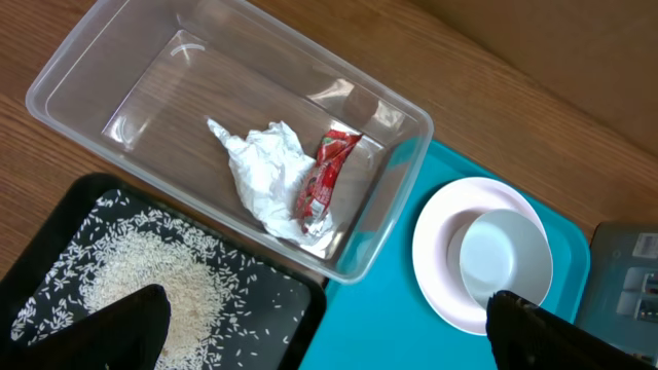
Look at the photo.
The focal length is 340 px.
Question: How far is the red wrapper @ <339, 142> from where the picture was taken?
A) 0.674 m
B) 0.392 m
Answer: B) 0.392 m

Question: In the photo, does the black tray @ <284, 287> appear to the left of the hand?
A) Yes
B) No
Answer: A) Yes

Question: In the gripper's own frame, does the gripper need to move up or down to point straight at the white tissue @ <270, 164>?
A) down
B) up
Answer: A) down

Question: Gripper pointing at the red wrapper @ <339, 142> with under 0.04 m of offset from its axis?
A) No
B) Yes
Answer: A) No

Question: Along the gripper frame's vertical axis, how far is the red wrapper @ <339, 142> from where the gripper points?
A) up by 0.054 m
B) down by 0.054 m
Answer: B) down by 0.054 m

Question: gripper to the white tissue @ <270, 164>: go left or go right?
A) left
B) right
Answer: A) left

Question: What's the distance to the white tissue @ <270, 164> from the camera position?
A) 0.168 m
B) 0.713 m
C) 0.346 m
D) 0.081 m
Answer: C) 0.346 m

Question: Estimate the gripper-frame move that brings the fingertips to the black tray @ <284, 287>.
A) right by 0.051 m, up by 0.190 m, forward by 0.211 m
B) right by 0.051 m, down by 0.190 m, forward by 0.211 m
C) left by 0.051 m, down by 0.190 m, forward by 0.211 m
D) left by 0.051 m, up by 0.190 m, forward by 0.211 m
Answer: C) left by 0.051 m, down by 0.190 m, forward by 0.211 m

